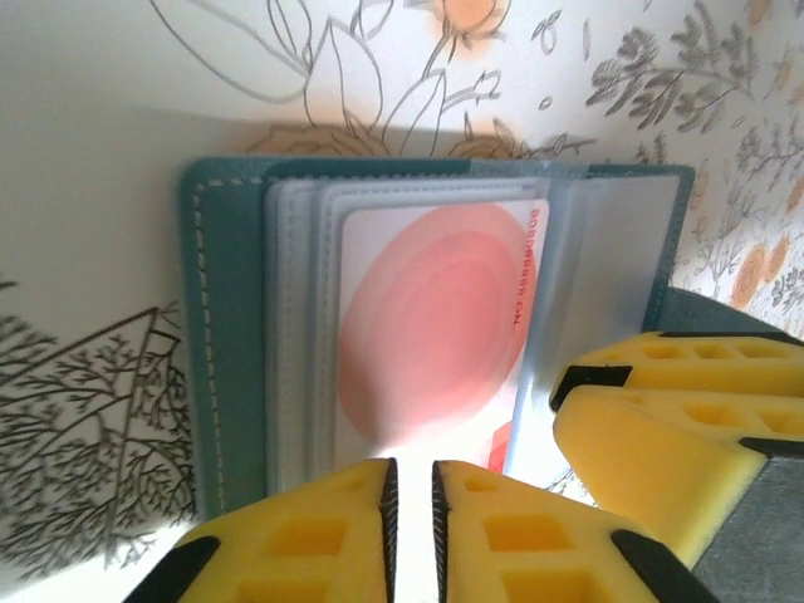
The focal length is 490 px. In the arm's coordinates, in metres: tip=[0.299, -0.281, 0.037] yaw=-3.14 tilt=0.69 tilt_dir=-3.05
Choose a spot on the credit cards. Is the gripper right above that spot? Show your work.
Credit cards: pixel (434, 339)
Going straight down, the gripper lands at: (382, 453)
Gap right in the image ≈ 0.013 m
Gap up in the image ≈ 0.023 m
Image right, in the arm's axes = (cos(yaw), sin(yaw)) = (cos(-3.14), sin(-3.14)) = (-1.000, -0.002)
Image up, in the arm's axes = (-sin(yaw), cos(yaw)) = (0.002, -1.000)
Move = gap right × image right + gap up × image up = 0.013 × (-1.000, -0.002) + 0.023 × (0.002, -1.000) = (-0.013, -0.023) m
New position = tip + move = (0.299, -0.281) + (-0.013, -0.023) = (0.286, -0.304) m
Length of the move = √((-0.013)² + (-0.023)²) = 0.026 m
Lined up (within 0.02 m)? 0.026 ≥ 0.02, so no
